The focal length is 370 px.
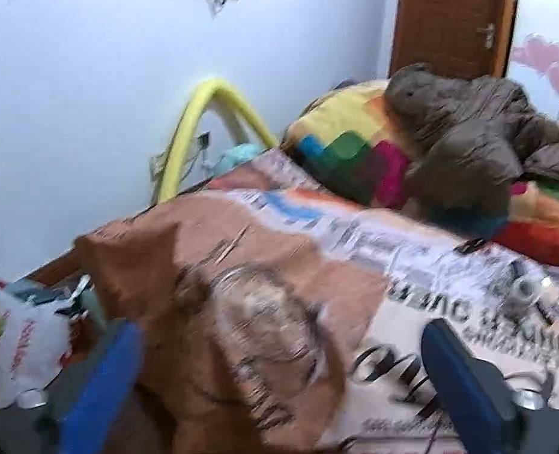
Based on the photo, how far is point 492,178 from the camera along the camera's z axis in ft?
1.823

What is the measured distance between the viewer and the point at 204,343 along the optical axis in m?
0.403

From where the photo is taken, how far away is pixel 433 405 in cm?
36.2

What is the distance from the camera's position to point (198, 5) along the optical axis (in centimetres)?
116.4

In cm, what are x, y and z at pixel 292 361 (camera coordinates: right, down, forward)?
(1.5, 15.6, 40.8)

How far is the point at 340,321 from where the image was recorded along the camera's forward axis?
43.6 centimetres

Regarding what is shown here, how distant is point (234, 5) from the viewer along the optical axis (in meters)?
1.308

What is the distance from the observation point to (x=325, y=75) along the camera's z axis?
2156 mm

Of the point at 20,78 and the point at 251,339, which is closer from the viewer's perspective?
the point at 251,339

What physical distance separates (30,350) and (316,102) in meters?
1.037

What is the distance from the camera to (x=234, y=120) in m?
1.590

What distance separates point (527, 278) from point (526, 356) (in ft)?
0.362

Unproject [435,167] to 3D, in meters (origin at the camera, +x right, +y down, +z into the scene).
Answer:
(0.284, -0.108, 0.625)

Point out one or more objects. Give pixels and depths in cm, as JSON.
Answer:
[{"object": "white plastic bag", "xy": [22, 352], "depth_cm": 69.2}, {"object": "brown jacket", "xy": [472, 136], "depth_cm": 59.0}, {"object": "bed", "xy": [400, 304], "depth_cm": 46.6}]

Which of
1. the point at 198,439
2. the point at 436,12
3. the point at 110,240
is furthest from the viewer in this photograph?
the point at 436,12

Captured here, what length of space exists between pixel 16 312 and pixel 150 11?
38.95 inches

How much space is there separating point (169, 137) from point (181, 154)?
104 millimetres

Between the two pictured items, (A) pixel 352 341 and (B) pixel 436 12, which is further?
(B) pixel 436 12
